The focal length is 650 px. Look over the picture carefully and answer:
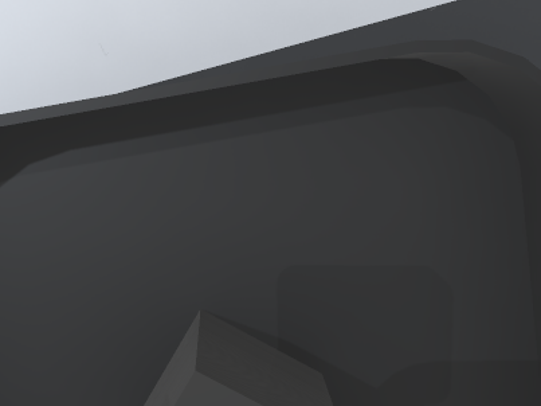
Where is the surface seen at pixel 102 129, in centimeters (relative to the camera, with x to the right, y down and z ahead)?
(-5.2, -2.3, 20.1)

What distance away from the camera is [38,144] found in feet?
0.657

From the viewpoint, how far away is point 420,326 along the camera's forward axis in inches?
8.68

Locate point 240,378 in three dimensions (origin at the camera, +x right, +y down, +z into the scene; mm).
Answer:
(-8, 48, 179)

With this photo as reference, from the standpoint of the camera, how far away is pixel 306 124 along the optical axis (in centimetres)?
20.5

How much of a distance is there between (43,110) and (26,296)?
0.254ft

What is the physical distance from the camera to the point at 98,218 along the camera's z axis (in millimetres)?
206

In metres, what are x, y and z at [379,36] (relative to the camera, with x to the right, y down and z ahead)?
(0.034, -0.052, 0.205)

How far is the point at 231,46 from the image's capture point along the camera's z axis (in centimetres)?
20.3

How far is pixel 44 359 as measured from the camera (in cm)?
21.3

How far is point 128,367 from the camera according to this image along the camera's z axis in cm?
21.6

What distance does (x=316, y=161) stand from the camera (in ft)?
0.682

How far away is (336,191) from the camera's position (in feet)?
0.689
